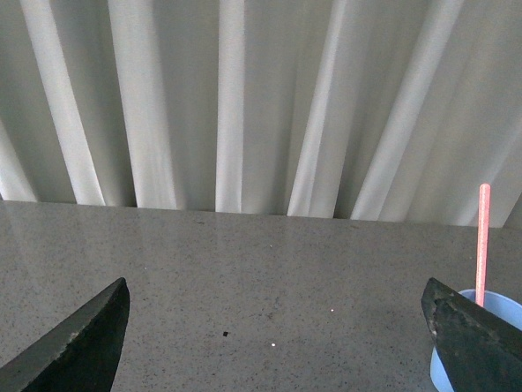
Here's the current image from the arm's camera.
The blue cup at (499, 305): left or right of the hand? -> right
what depth is the blue cup at (499, 305) at -> 34.4cm
